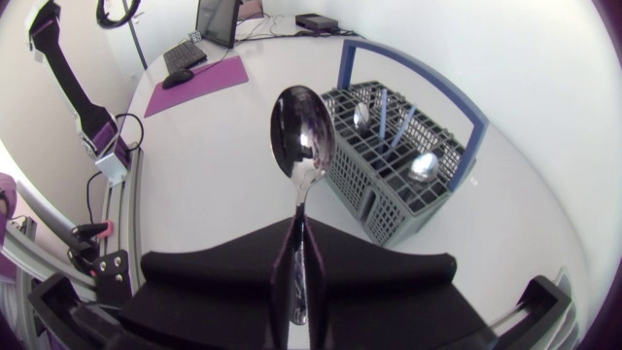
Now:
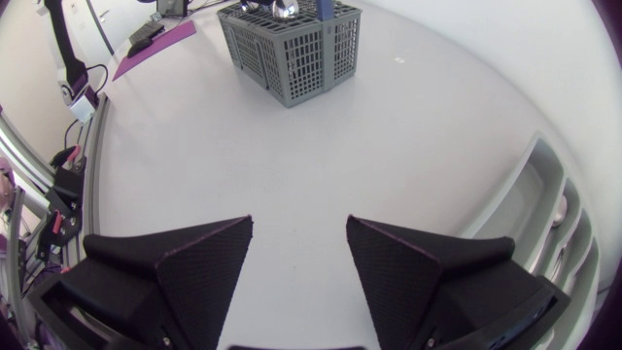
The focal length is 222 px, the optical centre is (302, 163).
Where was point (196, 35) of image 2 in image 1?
[248, 84]
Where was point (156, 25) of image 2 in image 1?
[197, 51]
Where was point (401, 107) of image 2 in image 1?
[473, 250]
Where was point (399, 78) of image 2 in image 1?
[474, 210]
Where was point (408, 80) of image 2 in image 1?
[481, 212]
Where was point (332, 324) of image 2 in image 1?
out of view
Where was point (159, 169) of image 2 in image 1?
hidden
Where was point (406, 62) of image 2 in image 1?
[479, 184]
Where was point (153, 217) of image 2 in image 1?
hidden
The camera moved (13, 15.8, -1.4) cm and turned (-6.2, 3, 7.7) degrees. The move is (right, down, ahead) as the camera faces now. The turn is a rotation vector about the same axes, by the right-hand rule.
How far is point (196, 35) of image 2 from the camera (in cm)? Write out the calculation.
In image 1: (248, 84)
Lens distortion: too large to triangulate
Estimated depth ≈ 56.4 cm
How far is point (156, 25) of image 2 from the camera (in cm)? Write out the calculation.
In image 1: (197, 51)
Lens distortion: too large to triangulate
Estimated depth ≈ 73.1 cm
